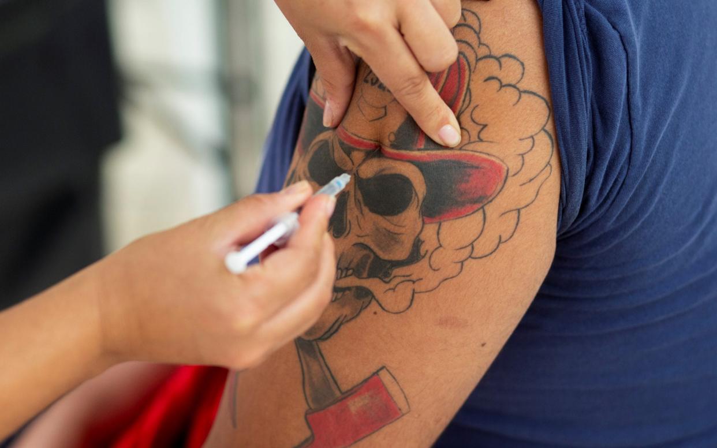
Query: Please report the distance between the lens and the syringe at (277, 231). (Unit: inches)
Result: 22in
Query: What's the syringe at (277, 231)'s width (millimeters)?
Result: 11mm
